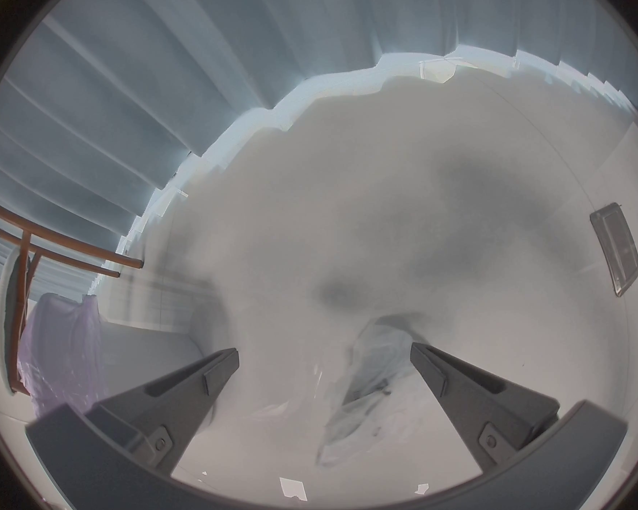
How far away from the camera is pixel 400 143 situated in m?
0.232

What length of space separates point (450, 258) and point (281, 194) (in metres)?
0.248

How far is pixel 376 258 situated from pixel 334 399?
0.517ft

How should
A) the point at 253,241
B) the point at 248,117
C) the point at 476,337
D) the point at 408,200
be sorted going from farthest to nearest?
the point at 248,117 > the point at 253,241 > the point at 408,200 > the point at 476,337

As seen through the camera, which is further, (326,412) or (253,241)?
(253,241)

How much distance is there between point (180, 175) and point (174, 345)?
51.4cm

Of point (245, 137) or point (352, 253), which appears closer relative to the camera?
point (352, 253)

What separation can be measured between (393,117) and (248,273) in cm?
33.5

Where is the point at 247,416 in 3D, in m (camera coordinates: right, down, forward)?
(-0.098, 0.214, 0.192)

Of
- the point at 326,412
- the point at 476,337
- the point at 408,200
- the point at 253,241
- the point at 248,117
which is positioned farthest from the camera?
the point at 248,117

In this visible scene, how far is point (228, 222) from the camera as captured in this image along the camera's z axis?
0.319 meters

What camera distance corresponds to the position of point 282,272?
9.38 inches

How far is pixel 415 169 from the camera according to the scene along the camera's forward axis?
0.210 m

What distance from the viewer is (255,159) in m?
0.356

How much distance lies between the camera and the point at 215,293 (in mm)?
277

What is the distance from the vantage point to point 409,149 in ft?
0.732

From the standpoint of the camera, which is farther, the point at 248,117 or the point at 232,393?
the point at 248,117

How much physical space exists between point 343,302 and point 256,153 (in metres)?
0.356

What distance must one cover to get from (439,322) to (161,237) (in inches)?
25.16

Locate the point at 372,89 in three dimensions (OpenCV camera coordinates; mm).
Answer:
(105, -341, 302)

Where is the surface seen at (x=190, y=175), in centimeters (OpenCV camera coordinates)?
(-39.2, -24.3, 48.5)

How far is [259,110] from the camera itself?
0.402m

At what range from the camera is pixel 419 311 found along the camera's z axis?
162 millimetres
